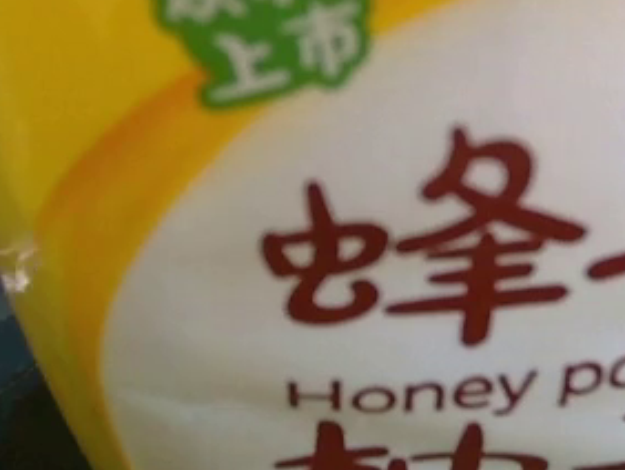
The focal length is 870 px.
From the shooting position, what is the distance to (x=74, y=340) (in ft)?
0.227

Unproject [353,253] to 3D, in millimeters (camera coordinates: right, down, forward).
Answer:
(3, 1, 58)

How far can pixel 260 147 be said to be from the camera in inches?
2.15

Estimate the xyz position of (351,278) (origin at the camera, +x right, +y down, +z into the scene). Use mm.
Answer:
(3, 3, 59)

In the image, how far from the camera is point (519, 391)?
6.4cm

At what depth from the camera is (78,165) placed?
0.059 metres

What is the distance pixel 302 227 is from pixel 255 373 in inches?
0.52

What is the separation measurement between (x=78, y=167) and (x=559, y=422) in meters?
0.040

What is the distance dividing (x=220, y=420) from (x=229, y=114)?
26mm

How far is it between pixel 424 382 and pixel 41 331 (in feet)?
0.100

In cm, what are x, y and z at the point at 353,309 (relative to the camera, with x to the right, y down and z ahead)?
(0.3, 0.5, 6.0)

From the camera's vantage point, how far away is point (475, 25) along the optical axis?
50 mm

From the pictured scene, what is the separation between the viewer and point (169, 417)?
0.070 meters

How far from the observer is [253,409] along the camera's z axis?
67mm

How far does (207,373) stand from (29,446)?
0.092ft

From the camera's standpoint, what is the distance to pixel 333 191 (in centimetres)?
5.6

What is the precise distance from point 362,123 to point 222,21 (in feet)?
0.034

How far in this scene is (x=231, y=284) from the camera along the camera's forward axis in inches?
2.39
